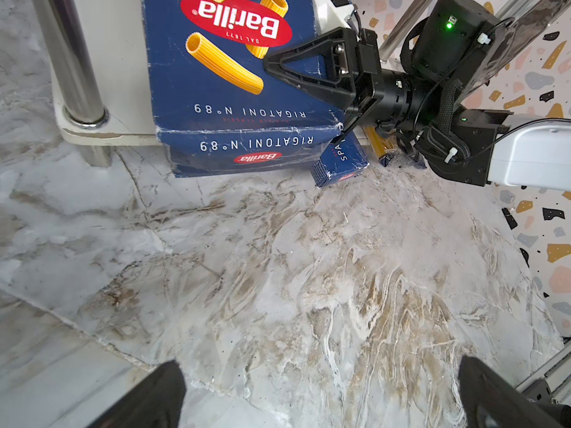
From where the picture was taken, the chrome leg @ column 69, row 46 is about 196mm away.
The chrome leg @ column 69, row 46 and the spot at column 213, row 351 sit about 250mm from each other.
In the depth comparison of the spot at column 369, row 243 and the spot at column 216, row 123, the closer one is the spot at column 216, row 123.
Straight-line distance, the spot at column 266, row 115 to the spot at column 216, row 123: 40mm.
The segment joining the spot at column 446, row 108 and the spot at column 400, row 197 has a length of 239mm.
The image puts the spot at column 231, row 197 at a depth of 355mm.
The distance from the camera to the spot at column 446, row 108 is 256mm.
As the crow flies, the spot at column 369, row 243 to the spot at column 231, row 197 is 210mm.
